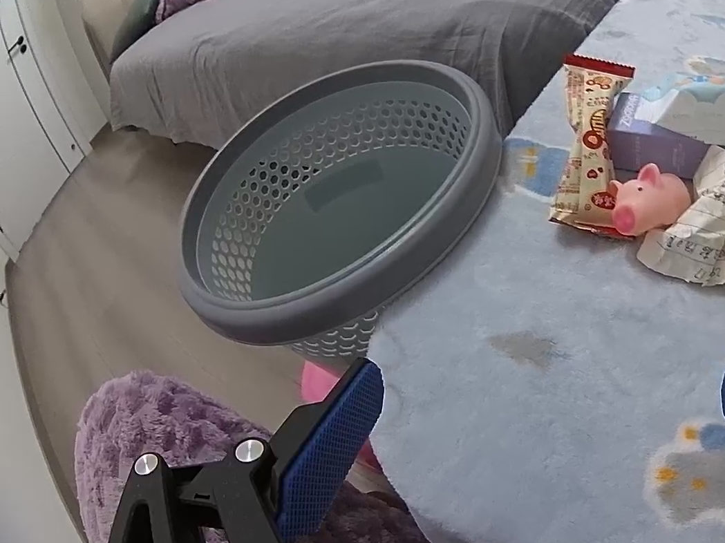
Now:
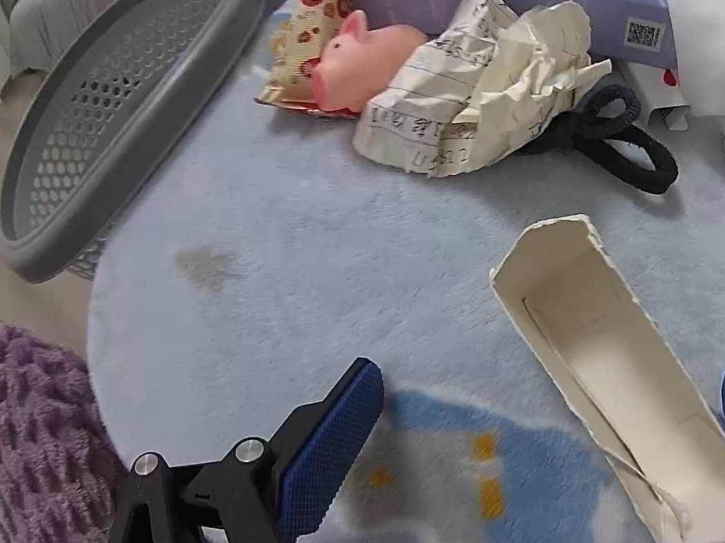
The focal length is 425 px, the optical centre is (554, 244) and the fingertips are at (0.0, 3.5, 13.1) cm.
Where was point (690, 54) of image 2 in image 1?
out of view
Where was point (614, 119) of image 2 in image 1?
out of view
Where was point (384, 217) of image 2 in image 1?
[676, 313]
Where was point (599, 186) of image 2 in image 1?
out of view
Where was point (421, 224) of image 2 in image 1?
[703, 318]
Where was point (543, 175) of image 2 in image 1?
out of view
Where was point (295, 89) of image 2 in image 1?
[587, 214]
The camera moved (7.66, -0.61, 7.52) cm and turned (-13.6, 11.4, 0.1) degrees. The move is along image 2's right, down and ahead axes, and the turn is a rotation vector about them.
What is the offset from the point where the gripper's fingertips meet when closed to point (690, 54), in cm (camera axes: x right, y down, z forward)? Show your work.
Same point in image 1: out of view, so can't triangulate
Estimated depth ≈ 13.7 cm
Right of the camera ≈ 4.9 cm
Down from the camera ≈ -6.8 cm
Offset = (right, down, depth) − fingertips = (4.9, -6.8, 13.7) − (0.0, 3.5, 13.1) = (4.9, -10.3, 0.6) cm
Would the fingertips close on that exact spot? no
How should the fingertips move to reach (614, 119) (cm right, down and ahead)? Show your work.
Same point in image 1: out of view, so can't triangulate
Estimated depth ≈ 14.4 cm
Right of the camera ≈ 2.1 cm
Down from the camera ≈ -4.4 cm
Offset = (right, down, depth) − fingertips = (2.1, -4.4, 14.4) − (0.0, 3.5, 13.1) = (2.1, -7.9, 1.3) cm
Would the fingertips close on that exact spot? no
